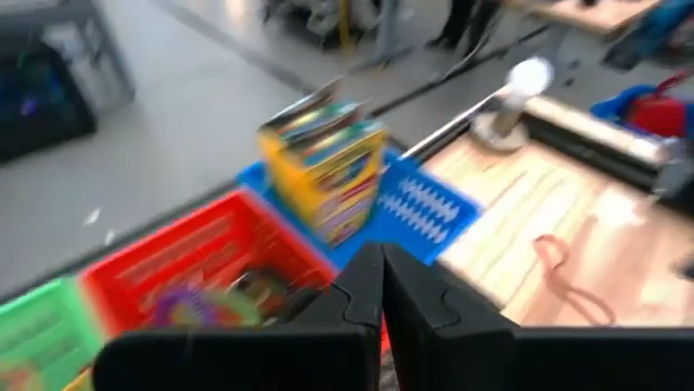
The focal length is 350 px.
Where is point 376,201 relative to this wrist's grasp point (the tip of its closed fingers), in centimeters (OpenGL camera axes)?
(1.5, 1.7, -21.4)

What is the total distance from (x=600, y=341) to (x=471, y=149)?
649 millimetres

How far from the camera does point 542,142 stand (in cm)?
66.8

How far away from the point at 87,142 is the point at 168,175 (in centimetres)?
60.1

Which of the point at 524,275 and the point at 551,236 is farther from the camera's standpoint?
the point at 551,236

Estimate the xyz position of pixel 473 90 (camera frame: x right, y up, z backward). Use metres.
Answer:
(0.937, 0.820, -2.655)

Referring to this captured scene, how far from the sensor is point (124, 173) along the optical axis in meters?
1.80

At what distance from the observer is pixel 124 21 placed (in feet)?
10.68

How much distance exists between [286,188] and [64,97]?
2.27 metres

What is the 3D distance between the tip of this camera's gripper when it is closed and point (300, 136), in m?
0.15

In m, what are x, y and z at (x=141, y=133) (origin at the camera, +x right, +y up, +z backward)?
(-1.228, 0.387, -2.054)

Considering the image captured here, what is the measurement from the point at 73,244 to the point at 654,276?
1.87 metres

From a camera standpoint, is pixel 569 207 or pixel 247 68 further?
pixel 247 68

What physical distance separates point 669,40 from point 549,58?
6.178ft

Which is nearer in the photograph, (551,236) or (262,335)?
(262,335)

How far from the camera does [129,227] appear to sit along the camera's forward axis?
1551mm

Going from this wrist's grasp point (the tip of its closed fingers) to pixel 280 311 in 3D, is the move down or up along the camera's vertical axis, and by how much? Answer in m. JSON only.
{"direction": "down", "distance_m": 0.050}

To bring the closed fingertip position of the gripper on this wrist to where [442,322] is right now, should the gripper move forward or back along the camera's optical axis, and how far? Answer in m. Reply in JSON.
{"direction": "back", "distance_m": 0.050}

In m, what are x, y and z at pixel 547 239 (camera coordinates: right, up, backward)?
(0.281, -0.058, -0.497)

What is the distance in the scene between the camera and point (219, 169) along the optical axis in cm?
185.2

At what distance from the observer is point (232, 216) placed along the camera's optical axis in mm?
259

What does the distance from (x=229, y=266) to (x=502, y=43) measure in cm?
360.6

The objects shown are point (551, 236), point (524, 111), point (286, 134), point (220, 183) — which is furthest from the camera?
point (220, 183)

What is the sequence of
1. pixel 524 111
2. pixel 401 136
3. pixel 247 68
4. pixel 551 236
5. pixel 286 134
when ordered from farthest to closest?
pixel 247 68, pixel 401 136, pixel 524 111, pixel 551 236, pixel 286 134

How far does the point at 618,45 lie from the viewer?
1657 millimetres

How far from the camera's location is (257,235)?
0.26 meters

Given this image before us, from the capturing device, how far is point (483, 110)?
706mm
